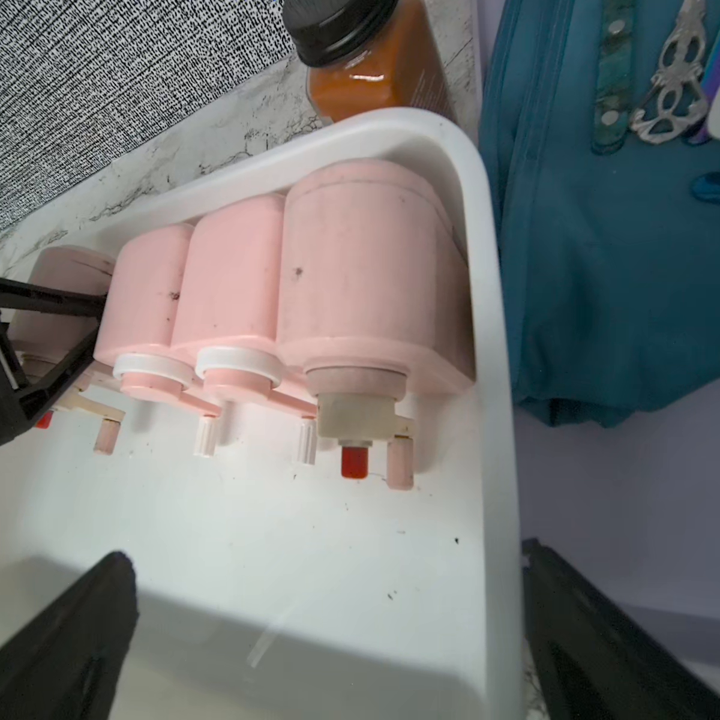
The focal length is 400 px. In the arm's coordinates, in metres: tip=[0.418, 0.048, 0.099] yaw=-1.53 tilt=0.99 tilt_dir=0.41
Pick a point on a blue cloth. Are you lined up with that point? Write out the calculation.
Blue cloth: pixel (654, 288)
Spot straight below the gripper: (430, 567)
Gap right in the image ≈ 0.091 m
Gap up in the image ≈ 0.078 m
Image right, in the arm's axes = (cos(yaw), sin(yaw)) = (cos(-1.53), sin(-1.53)) = (0.041, -0.999)
Image up, in the arm's axes = (-sin(yaw), cos(yaw)) = (0.999, 0.041)
Move = gap right × image right + gap up × image up = 0.091 × (0.041, -0.999) + 0.078 × (0.999, 0.041) = (0.082, -0.088) m
Target = tip + move = (0.418, 0.048) + (0.082, -0.088) = (0.500, -0.040) m
Length of the move = √(0.082² + (-0.088)²) = 0.120 m
Lined up (within 0.02 m)? 0.120 ≥ 0.02, so no
